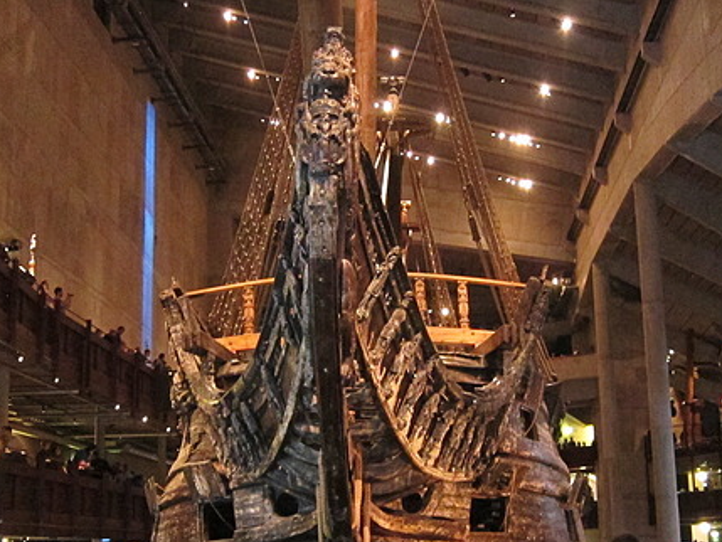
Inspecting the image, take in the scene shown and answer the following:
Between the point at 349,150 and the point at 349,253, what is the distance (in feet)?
3.81

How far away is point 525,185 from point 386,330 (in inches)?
825

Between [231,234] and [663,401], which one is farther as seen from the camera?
[231,234]

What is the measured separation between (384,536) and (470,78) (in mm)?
17267

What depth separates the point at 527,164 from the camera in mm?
28776

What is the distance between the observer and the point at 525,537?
10.7m

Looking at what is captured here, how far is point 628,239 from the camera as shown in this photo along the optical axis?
24408mm

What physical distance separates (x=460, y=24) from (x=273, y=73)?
8374mm

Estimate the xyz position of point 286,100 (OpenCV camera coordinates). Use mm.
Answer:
(-1244, -2876, 17883)

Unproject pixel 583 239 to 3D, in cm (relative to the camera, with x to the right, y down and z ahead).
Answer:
(616, -86, 2883)

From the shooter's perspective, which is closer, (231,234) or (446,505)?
(446,505)

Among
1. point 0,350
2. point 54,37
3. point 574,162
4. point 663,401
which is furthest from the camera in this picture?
point 574,162

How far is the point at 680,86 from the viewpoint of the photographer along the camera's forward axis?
56.5ft

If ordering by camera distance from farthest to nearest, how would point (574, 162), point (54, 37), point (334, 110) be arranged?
1. point (574, 162)
2. point (54, 37)
3. point (334, 110)

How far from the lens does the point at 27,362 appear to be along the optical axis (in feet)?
51.6

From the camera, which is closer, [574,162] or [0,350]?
[0,350]

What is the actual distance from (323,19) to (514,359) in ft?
19.4

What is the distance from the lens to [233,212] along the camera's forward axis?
115 feet

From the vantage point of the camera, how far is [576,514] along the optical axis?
1301 cm

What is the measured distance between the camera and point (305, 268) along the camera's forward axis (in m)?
8.61

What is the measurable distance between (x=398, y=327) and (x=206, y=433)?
313 centimetres

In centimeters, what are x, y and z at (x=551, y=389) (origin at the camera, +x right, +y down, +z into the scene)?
(290, 181, 1577)

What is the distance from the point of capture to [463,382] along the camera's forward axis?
470 inches
